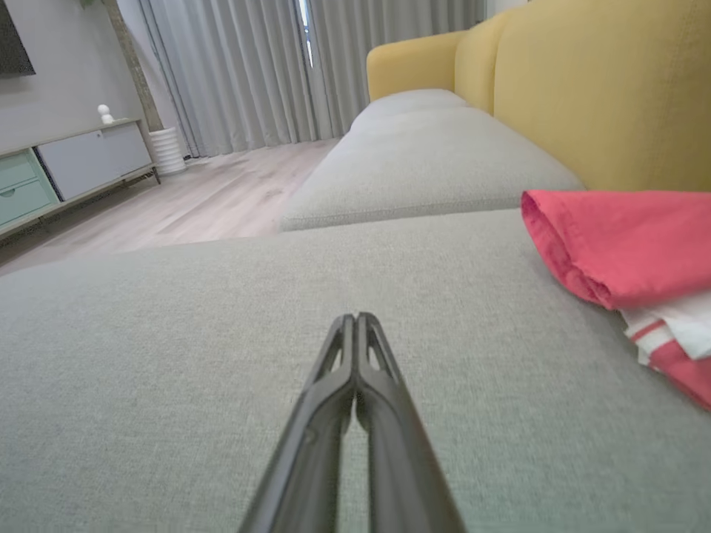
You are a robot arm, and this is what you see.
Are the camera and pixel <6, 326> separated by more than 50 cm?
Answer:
no
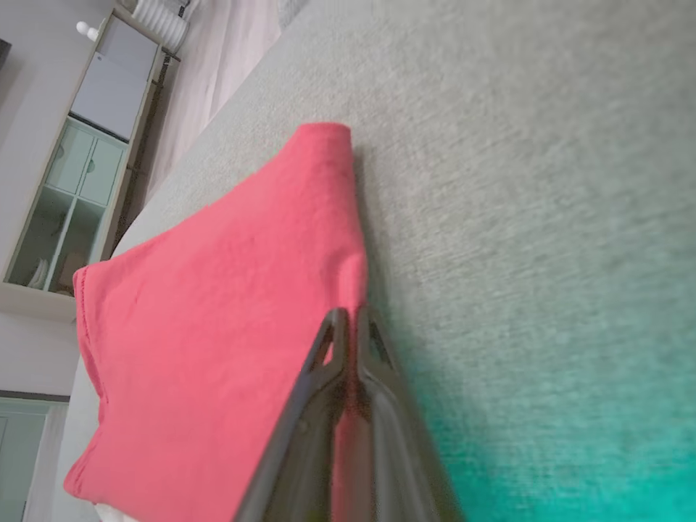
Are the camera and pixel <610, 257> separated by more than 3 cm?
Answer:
yes
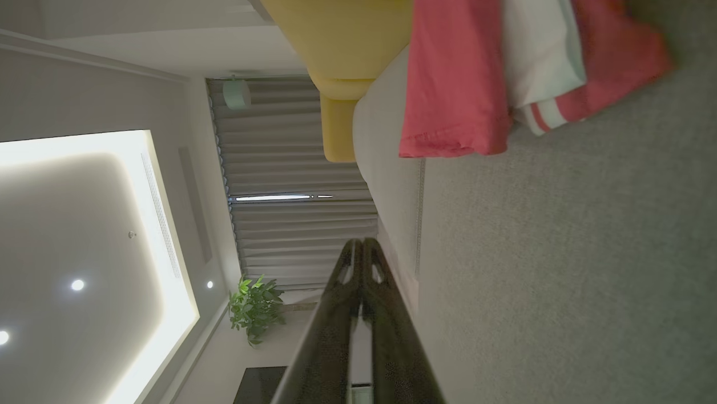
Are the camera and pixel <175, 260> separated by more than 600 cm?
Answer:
no
